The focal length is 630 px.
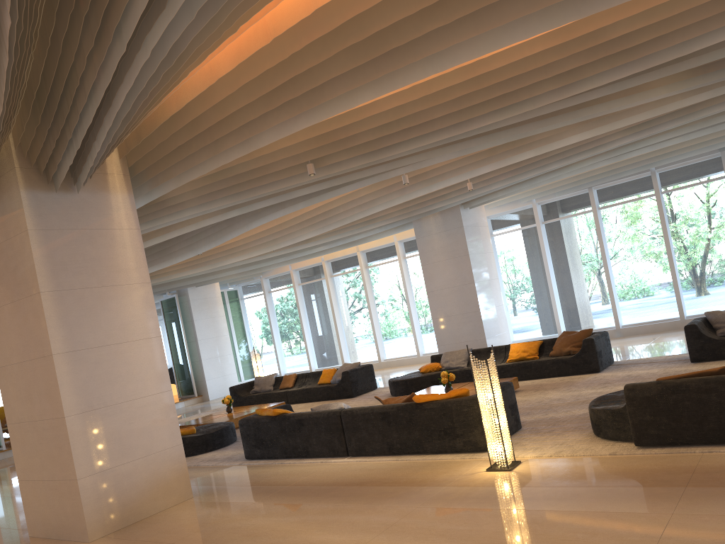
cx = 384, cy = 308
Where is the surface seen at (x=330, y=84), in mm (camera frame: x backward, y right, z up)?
(-5513, -468, 1963)

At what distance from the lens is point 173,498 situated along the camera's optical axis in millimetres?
6960

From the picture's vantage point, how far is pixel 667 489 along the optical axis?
4525mm

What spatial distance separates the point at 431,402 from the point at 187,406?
44.3 feet

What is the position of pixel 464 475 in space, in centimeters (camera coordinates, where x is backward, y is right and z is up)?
(-589, 76, -157)

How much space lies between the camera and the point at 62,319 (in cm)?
629

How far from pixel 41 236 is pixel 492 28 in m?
4.70

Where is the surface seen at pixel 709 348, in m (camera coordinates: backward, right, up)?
(-9.06, 4.69, -0.58)

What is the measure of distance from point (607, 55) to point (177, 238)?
346 inches

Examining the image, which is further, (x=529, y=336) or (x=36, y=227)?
(x=529, y=336)

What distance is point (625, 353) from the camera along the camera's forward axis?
11.8 meters

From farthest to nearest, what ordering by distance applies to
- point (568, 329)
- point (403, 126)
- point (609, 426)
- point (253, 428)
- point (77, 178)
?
point (568, 329) → point (253, 428) → point (403, 126) → point (77, 178) → point (609, 426)

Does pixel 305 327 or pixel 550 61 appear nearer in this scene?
pixel 550 61

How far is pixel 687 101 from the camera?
814 centimetres

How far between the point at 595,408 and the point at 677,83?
13.1 ft

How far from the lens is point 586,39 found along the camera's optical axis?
6.02 metres

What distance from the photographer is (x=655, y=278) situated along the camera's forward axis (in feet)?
46.2

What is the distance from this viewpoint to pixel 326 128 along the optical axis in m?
7.31

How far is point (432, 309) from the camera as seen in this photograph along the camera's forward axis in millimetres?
14349

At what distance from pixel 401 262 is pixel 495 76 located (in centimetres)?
1118

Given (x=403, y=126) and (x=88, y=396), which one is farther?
(x=403, y=126)

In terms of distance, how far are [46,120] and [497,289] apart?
10751 millimetres

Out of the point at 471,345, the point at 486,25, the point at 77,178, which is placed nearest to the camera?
the point at 486,25
